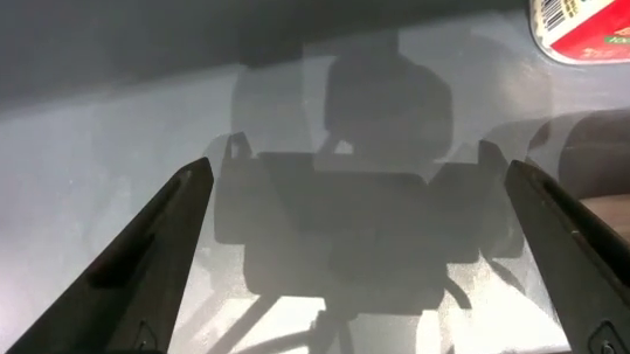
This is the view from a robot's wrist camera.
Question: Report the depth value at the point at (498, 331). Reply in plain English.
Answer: Relative to the camera, the point at (498, 331) sits at a depth of 0.137 metres.

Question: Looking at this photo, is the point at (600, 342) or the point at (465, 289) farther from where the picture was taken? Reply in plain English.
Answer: Looking at the point at (600, 342) and the point at (465, 289), the one further back is the point at (465, 289).

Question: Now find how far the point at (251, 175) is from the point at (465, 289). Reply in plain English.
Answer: Between the point at (465, 289) and the point at (251, 175), the distance is 0.093 metres.

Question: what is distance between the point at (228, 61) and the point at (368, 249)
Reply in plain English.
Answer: The real-world distance between the point at (228, 61) and the point at (368, 249) is approximately 0.094 metres.

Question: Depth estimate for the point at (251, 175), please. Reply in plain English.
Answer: From where the picture was taken, the point at (251, 175) is about 0.152 metres away.

